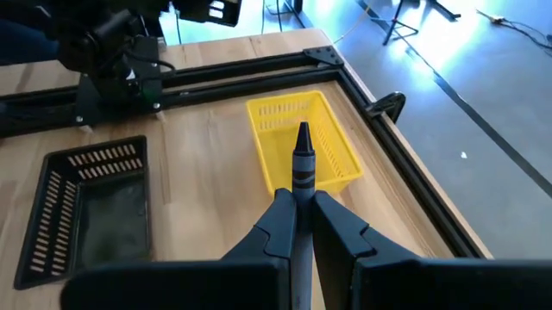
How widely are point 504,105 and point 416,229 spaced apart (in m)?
2.022

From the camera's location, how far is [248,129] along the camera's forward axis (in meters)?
0.433

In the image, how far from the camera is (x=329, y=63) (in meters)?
0.511

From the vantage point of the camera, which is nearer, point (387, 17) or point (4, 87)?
point (4, 87)

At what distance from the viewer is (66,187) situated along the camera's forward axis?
331mm

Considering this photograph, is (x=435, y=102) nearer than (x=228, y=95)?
No

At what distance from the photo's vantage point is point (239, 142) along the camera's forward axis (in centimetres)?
41.6

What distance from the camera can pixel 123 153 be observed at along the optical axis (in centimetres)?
35.1

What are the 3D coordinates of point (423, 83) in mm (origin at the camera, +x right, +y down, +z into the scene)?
(982, -488, 1917)

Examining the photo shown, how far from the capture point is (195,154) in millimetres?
399

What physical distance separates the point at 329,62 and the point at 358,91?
83 mm

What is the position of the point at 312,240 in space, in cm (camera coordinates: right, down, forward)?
(1.1, 3.0, 9.9)

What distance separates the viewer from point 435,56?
2.137 metres

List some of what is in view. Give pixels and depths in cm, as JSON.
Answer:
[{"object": "yellow bin", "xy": [278, 153], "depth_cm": 40.6}, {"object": "black bin", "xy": [90, 202], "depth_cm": 34.4}, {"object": "grey crayon", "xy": [303, 159], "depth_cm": 9.6}]

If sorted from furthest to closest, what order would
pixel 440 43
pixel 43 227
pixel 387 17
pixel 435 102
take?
pixel 387 17 > pixel 440 43 > pixel 435 102 > pixel 43 227

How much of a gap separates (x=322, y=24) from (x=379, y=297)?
2.557 meters

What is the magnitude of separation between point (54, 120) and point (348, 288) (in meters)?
0.497

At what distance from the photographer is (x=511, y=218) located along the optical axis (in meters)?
1.319
